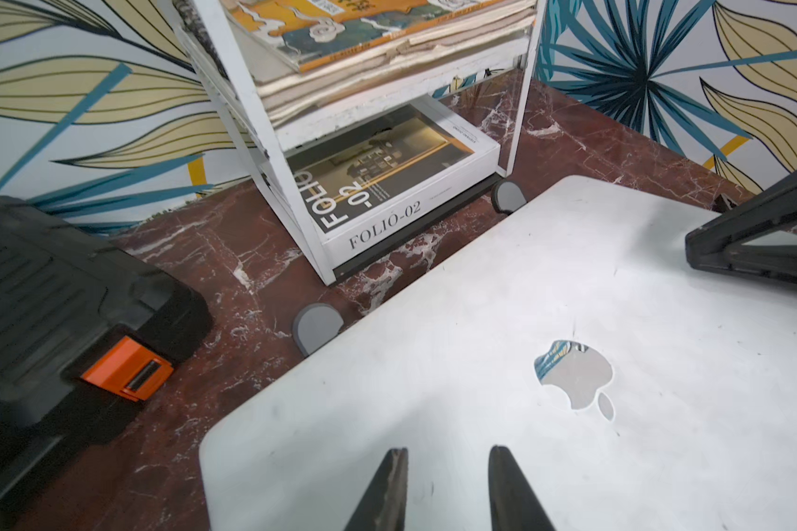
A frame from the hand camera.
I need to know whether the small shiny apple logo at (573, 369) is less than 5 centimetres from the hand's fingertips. No
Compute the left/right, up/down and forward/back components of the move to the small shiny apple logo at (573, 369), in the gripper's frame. Right 6.5 centimetres, down 2.2 centimetres, forward 6.2 centimetres
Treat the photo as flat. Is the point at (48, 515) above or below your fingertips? Below
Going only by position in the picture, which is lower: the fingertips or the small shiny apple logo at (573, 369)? The fingertips
